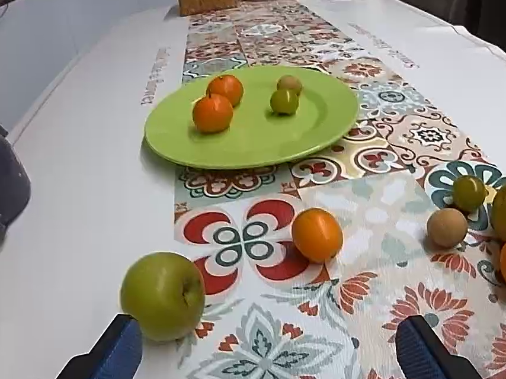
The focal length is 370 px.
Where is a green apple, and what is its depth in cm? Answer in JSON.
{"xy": [162, 287], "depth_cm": 17.9}
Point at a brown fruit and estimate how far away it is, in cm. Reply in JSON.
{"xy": [447, 228], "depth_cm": 22.0}
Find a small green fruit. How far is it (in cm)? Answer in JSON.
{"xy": [469, 192], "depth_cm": 24.2}
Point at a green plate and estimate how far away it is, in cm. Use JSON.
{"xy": [315, 133], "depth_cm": 32.5}
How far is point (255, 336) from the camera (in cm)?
20.2
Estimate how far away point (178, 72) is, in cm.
51.9
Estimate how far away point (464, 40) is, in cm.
57.9
